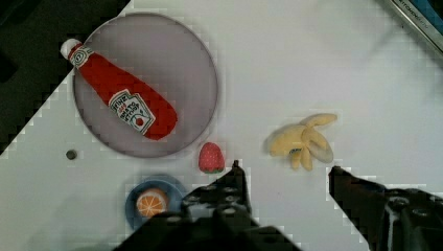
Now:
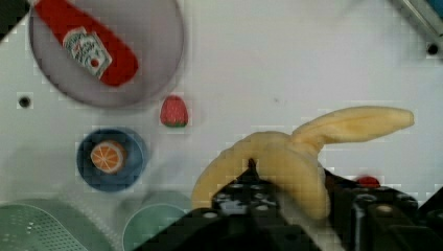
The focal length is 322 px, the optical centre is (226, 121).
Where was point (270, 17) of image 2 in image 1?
out of view
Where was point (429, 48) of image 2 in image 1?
out of view
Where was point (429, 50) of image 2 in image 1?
out of view
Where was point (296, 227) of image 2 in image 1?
on the gripper
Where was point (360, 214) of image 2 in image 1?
on the gripper
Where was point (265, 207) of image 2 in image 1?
on the gripper
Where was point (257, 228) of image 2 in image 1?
on the gripper
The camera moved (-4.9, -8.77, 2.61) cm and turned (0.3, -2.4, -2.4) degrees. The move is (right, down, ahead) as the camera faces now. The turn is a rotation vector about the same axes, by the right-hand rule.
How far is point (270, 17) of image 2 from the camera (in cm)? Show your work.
Match in image 1: out of view, so can't triangulate
Depth ~ 54.8 cm
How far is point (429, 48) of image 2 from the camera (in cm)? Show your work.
Match in image 1: out of view, so can't triangulate
Depth ~ 53.5 cm
